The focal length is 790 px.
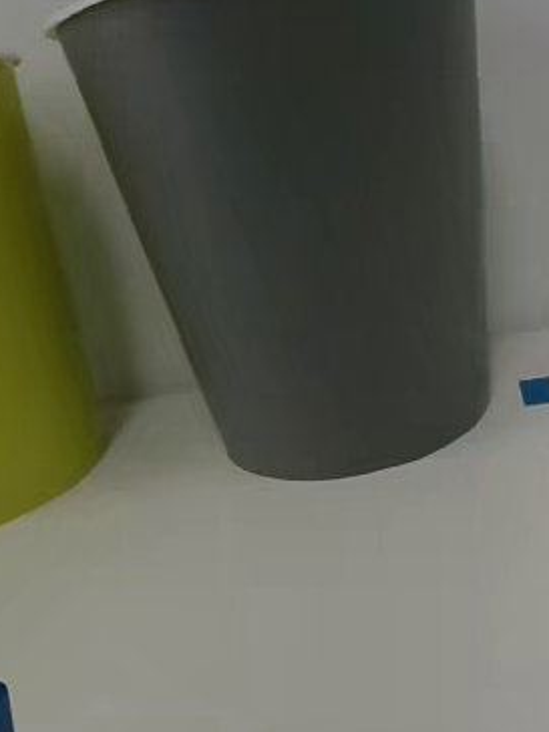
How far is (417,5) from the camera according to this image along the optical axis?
329 mm

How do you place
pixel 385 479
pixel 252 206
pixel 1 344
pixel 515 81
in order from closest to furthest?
pixel 252 206, pixel 385 479, pixel 1 344, pixel 515 81

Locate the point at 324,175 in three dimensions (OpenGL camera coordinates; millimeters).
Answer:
(21, 78, -342)

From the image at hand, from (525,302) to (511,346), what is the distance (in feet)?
0.120

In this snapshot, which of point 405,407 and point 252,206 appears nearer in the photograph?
point 252,206

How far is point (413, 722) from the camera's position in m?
0.231

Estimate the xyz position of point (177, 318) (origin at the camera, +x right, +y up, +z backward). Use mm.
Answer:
(-50, 23, -417)

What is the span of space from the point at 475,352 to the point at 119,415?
27.1 cm

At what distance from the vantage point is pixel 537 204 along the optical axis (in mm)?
513

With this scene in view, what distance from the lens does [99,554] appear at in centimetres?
38.4

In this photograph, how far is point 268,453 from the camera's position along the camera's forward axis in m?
0.411

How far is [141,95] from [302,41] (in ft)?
0.235

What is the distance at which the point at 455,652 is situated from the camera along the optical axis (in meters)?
0.256

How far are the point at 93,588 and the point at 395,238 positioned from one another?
208 millimetres

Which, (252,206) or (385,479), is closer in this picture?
(252,206)

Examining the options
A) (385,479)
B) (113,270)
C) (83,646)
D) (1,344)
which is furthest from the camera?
(113,270)

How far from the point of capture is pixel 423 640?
267 millimetres

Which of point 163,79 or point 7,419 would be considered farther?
point 7,419

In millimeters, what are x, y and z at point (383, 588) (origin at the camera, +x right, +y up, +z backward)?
(43, -88, -301)

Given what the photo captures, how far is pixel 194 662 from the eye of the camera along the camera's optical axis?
28.5cm

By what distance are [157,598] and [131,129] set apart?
20.3 cm

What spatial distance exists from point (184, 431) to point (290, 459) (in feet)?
0.412

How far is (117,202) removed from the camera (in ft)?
1.797
